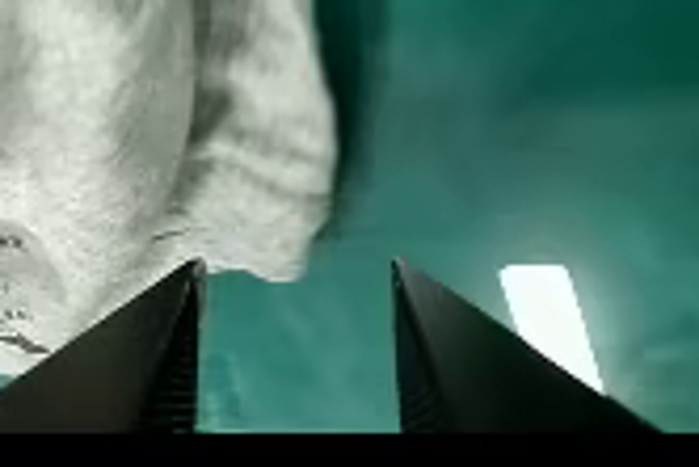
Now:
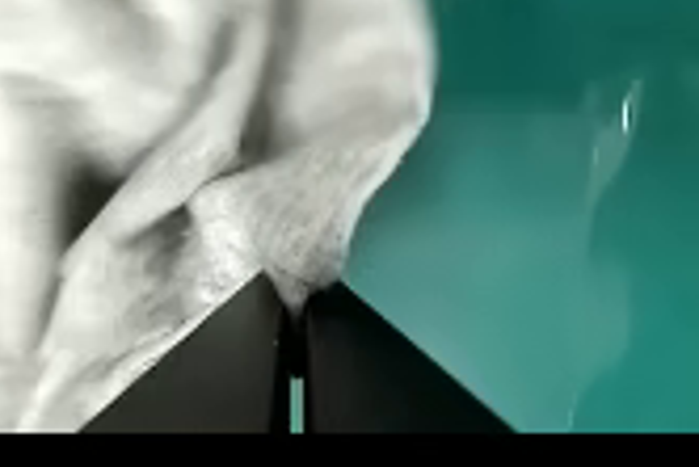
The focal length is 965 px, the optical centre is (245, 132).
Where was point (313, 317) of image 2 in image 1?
on the gripper
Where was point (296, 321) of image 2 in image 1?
on the gripper
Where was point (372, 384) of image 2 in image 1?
on the gripper
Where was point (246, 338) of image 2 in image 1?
on the gripper
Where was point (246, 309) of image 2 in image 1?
on the gripper
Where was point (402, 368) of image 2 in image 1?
on the gripper
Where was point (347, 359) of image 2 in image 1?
on the gripper
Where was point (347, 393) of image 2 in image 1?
on the gripper
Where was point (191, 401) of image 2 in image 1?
on the gripper
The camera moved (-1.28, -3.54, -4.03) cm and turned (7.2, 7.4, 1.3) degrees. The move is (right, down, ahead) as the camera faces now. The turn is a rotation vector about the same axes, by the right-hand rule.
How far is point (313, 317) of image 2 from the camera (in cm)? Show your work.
In image 1: it moves with the camera, so can't triangulate
Estimated depth ≈ 14.0 cm
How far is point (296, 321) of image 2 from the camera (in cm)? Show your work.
In image 1: it moves with the camera, so can't triangulate
Estimated depth ≈ 14.5 cm
